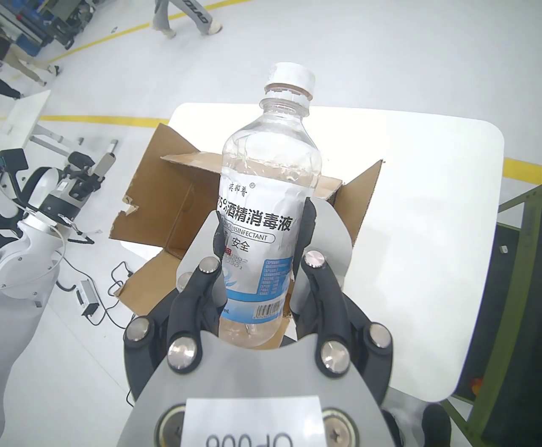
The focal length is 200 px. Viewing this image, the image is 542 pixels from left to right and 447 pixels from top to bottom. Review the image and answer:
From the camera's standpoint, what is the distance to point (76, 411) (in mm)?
1379

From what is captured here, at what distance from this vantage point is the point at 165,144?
1.218 ft

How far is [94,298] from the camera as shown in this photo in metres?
1.559

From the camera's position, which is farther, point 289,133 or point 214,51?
point 214,51

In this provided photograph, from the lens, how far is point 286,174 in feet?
0.355

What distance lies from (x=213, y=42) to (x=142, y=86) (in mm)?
860

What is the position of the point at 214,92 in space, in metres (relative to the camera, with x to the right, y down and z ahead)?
(-0.389, -1.048, 1.625)

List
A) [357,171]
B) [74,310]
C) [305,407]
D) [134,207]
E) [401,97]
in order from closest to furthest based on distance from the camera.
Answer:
[305,407] < [134,207] < [357,171] < [401,97] < [74,310]

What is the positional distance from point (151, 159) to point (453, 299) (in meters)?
0.621

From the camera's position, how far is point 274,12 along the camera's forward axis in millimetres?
1589

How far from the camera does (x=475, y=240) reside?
1.192ft

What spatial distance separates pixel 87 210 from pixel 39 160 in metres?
1.462

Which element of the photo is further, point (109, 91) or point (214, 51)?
point (109, 91)

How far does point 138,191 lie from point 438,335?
61.3cm

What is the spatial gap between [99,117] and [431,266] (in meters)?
3.050

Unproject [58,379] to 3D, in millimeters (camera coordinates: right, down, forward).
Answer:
(-1669, 1315, 1519)

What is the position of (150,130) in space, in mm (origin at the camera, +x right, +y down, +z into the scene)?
(-991, -804, 1786)

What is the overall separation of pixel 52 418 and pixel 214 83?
10.155ft

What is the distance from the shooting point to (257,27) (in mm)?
1618

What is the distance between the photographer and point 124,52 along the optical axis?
239.3cm

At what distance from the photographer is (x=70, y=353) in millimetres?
1538

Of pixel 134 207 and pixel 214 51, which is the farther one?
pixel 214 51

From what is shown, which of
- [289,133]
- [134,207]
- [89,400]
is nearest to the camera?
[289,133]
